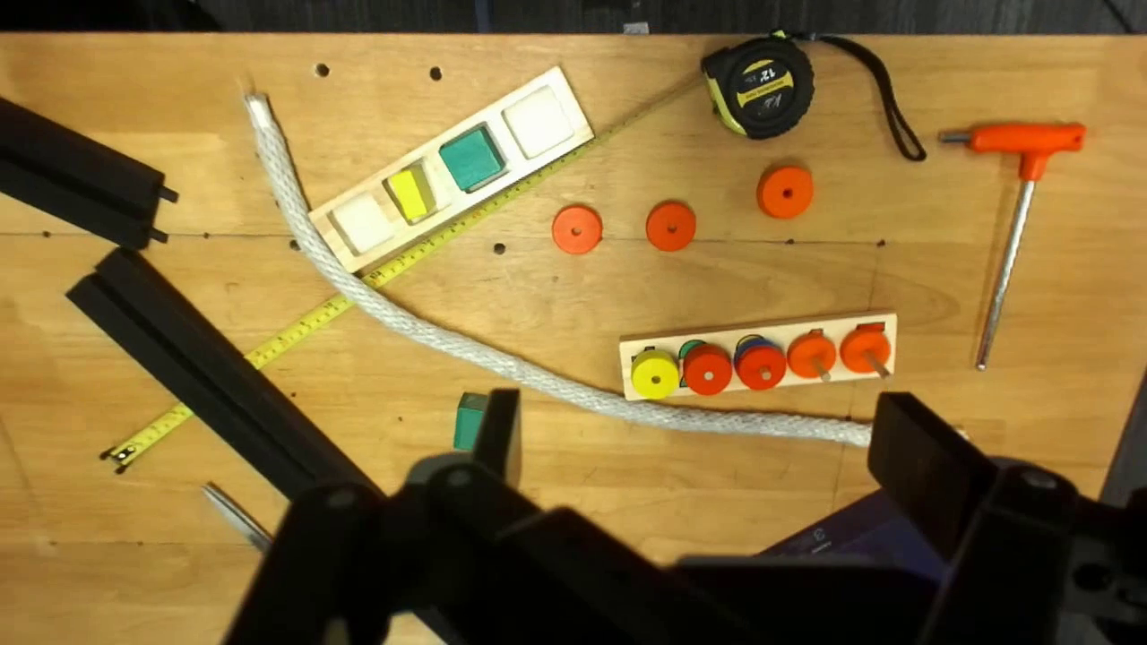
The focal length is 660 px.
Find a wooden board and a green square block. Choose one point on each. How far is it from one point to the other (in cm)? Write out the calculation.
Wooden board: pixel (537, 121), depth ≈ 46.3 cm
Green square block: pixel (473, 159), depth ≈ 45.8 cm
Offset in the image plane ≈ 5.2 cm
Depth offset = 46.3 − 45.8 = 0.5 cm
Straight-line distance = √(offset in the image plane² + depth offset²) = √(5.2² + 0.5²) = 5.2 cm
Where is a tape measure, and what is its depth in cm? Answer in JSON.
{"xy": [767, 86], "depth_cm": 42.1}
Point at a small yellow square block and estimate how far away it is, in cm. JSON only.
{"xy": [410, 193], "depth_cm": 46.6}
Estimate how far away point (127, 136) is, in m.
0.481
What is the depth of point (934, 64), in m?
0.445
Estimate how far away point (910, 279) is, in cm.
50.4
